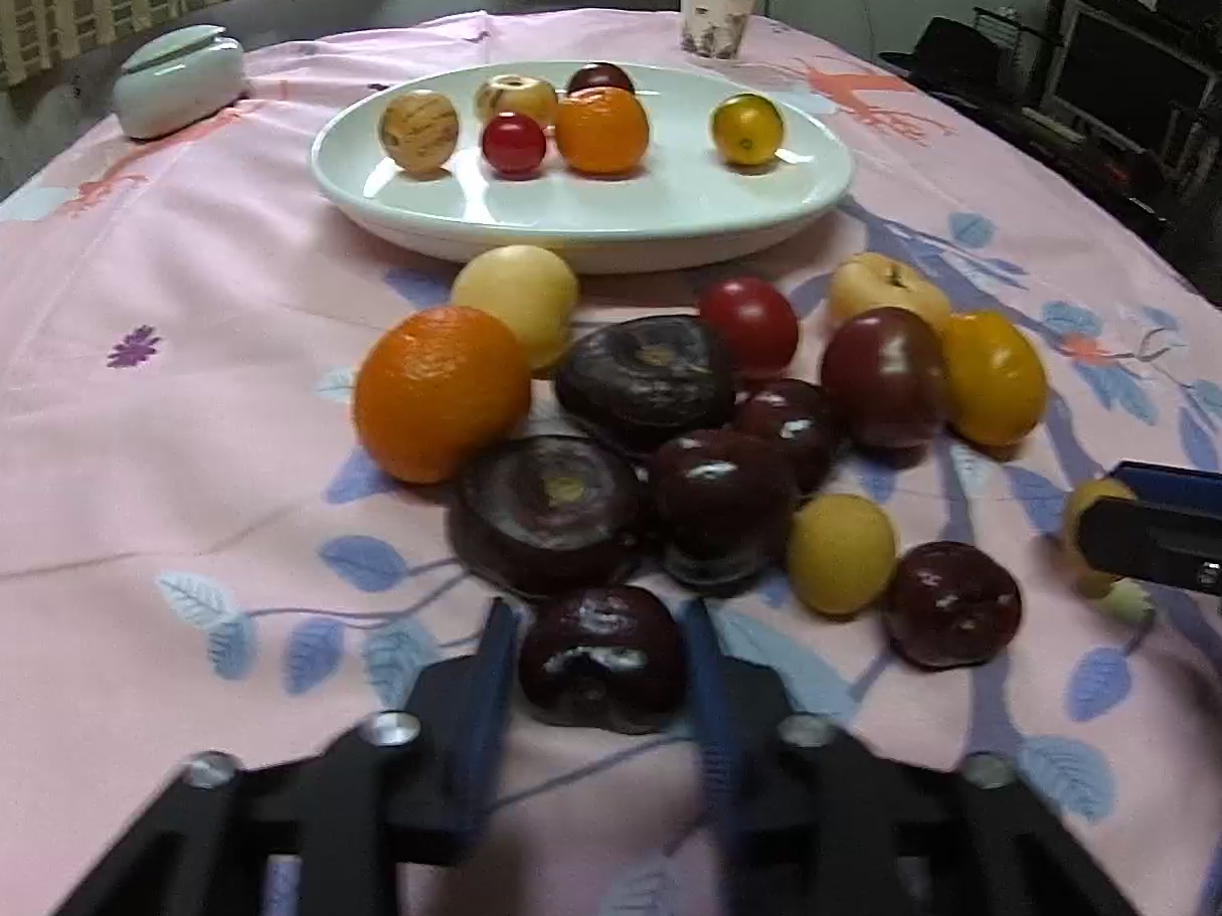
If the paper cup tows the orange near (442, 387) behind it, which way is the pair heading in the image, left or right?
Right
Held up as a printed transparency and seen from its reverse side, which side of the paper cup would the orange near (442, 387) be on, left or right?
Right
A shout from the camera bounces off each object. Which of the round dark purple fruit near (603, 655) or the paper cup sends its echo back quicker?
The round dark purple fruit
